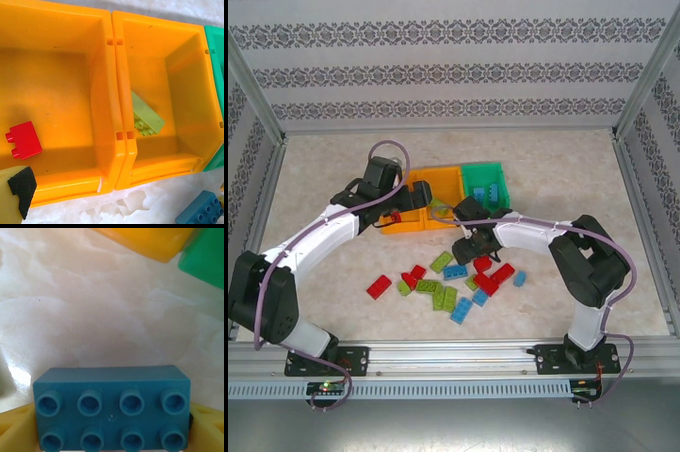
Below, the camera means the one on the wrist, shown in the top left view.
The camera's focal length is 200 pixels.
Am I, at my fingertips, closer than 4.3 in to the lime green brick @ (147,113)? nope
